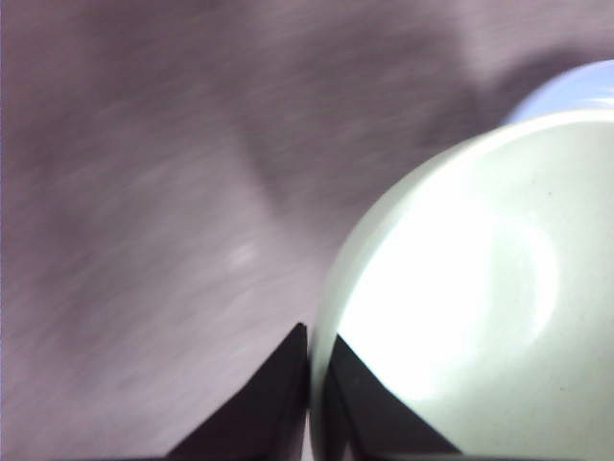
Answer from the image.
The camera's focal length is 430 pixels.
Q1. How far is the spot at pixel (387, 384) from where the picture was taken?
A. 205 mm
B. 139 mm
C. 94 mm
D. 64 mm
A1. B

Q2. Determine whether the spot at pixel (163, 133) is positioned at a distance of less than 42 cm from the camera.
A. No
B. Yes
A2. B

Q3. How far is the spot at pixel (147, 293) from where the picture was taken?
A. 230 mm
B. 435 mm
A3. A

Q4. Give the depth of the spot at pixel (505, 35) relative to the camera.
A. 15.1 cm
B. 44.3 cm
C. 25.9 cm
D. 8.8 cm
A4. C

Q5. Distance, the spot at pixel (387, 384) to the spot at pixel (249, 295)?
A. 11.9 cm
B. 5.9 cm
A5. A

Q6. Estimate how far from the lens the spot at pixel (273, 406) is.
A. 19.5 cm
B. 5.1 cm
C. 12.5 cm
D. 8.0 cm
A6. D

